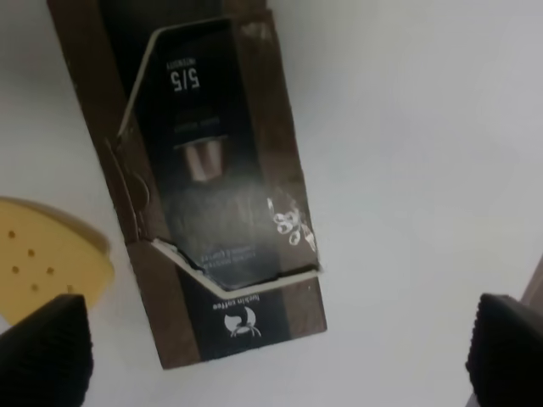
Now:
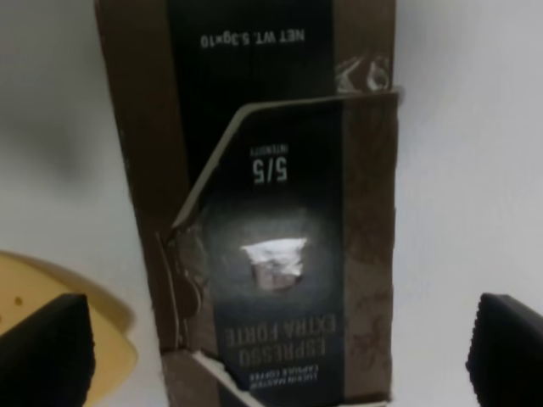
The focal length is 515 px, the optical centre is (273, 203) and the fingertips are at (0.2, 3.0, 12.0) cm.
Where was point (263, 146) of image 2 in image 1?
[175, 60]
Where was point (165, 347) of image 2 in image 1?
[128, 240]
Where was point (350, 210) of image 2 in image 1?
[254, 106]
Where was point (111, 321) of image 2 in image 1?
[90, 243]
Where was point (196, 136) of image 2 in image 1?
[124, 57]
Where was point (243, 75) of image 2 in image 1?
[151, 5]
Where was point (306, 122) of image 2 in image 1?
[204, 38]
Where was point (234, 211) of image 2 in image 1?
[163, 116]
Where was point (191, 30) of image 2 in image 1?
out of view
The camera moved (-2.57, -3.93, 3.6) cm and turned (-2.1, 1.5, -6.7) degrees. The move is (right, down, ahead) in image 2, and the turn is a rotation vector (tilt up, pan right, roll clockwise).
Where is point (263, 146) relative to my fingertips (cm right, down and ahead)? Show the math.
In image 1: (175, 60)
Lens distortion: small
Without the rotation = (175, 60) rotated by (2.1, -1.5, 6.7) degrees = (179, 27)
Parallax in y = 27 - 146 = -119 px
Pixels from centre = 27 - 203 = -176 px
Depth = (focal length * move down - pixels from centre * move ahead) / parallax = (515 * (-3.93) - (-176) * 3.6) / (-119) = (-2023.95 - (-633.6)) / (-119) = -1390.35 / (-119) = 11.7 cm
Right of the camera = (x - centre x) * depth / focal length = (263 - 273) * 11.7 / 515 = -0.2 cm
Down from the camera = (y - centre y) * depth / focal length = (146 - 203) * 11.7 / 515 = -1.3 cm
Offset = (right, down, depth) - fingertips = (-0.2, -1.3, 11.7) - (0.2, 3.0, 12.0) = (-0.4, -4.3, -0.3) cm
Between the fingers? no
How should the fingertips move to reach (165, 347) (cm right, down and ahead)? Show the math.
In image 1: (128, 240)
Lens distortion: small
Without the rotation = (128, 240) rotated by (2.1, -1.5, 6.7) degrees = (111, 203)
Parallax in y = 203 - 347 = -144 px
Pixels from centre = 203 - 203 = 0 px
Depth = (focal length * move down - pixels from centre * move ahead) / parallax = (515 * (-3.93) - 0 * 3.6) / (-144) = (-2023.95 - 0) / (-144) = -2023.95 / (-144) = 14.1 cm
Right of the camera = (x - centre x) * depth / focal length = (165 - 273) * 14.1 / 515 = -3.0 cm
Down from the camera = (y - centre y) * depth / focal length = (347 - 203) * 14.1 / 515 = 3.9 cm
Offset = (right, down, depth) - fingertips = (-3.0, 3.9, 14.1) - (0.2, 3.0, 12.0) = (-3.2, 0.9, 2.1) cm
Between the fingers? no
